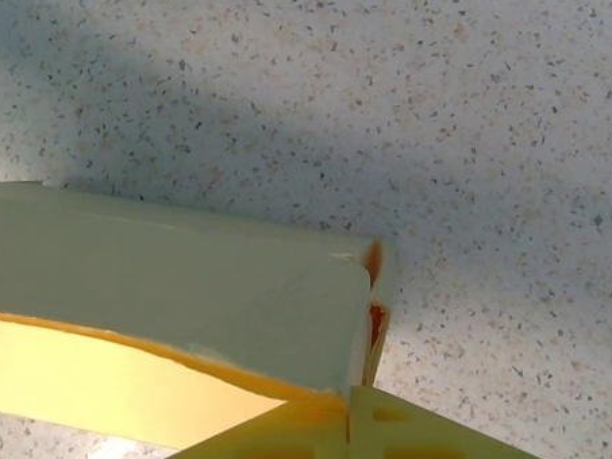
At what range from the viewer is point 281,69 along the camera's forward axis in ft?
0.76

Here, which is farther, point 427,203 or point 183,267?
point 427,203

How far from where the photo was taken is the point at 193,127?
0.775 ft

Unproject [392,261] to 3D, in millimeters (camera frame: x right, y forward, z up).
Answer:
(35, 213, -13)

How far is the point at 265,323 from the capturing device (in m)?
0.09

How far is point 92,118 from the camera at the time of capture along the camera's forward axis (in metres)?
0.24

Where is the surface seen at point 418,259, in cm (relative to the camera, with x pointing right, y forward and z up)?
(4.6, 21.5, -1.2)

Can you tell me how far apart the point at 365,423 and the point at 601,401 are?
0.17 meters

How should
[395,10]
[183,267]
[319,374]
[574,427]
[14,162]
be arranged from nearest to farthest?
[319,374]
[183,267]
[574,427]
[395,10]
[14,162]

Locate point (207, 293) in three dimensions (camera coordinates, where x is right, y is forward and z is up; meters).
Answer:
(-0.018, 0.100, -0.012)

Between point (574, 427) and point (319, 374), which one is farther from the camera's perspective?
point (574, 427)

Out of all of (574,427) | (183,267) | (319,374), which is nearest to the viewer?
(319,374)

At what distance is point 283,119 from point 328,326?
0.15m

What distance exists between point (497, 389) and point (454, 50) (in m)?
0.14

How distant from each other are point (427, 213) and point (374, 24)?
3.39 inches

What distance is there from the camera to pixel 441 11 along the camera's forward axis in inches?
8.77

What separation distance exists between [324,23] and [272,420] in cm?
19.3

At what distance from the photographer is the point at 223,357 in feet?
0.27

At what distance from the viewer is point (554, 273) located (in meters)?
0.21

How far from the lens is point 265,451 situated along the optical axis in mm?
73

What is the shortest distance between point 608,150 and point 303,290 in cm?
16.6

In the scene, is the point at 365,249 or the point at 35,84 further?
the point at 35,84

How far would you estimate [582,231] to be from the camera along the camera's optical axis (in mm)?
205
